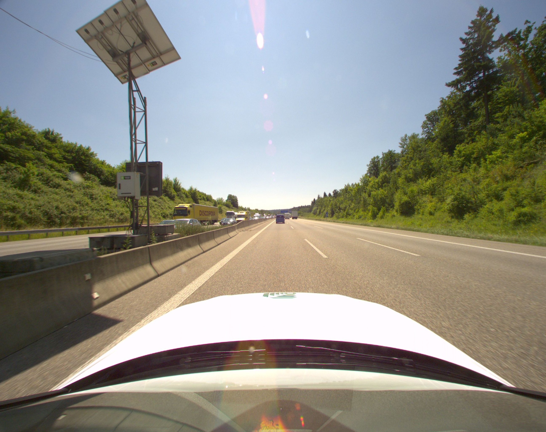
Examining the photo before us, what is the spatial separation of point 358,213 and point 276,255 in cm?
3835

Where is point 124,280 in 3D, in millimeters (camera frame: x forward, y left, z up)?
(4299, 3205, -1357)

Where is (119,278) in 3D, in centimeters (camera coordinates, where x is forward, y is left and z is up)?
(420, 323, -130)

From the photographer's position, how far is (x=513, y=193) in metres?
16.0

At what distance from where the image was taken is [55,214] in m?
22.8

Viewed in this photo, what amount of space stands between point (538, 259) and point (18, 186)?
135 feet

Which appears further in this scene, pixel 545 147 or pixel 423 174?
pixel 423 174

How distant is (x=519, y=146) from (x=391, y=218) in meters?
14.0

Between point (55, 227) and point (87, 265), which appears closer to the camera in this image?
point (87, 265)

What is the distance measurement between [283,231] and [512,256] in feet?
49.7

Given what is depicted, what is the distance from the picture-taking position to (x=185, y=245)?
748 centimetres

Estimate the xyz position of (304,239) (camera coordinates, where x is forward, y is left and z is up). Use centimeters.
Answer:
(1310, -174, -154)

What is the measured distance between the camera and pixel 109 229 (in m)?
25.9

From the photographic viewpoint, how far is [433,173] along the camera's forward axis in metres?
33.6

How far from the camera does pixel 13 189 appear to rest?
21.9m

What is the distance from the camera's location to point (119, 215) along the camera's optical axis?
31988mm

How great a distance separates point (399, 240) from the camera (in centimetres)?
1172

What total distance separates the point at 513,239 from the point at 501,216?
6.35 metres

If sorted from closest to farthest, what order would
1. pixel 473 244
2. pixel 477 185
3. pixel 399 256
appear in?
1. pixel 399 256
2. pixel 473 244
3. pixel 477 185

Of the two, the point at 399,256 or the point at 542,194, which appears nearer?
the point at 399,256

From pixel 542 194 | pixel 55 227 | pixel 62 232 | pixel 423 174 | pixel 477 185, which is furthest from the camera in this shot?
pixel 423 174

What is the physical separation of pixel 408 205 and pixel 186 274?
30.5 meters

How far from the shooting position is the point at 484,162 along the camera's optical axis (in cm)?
2279
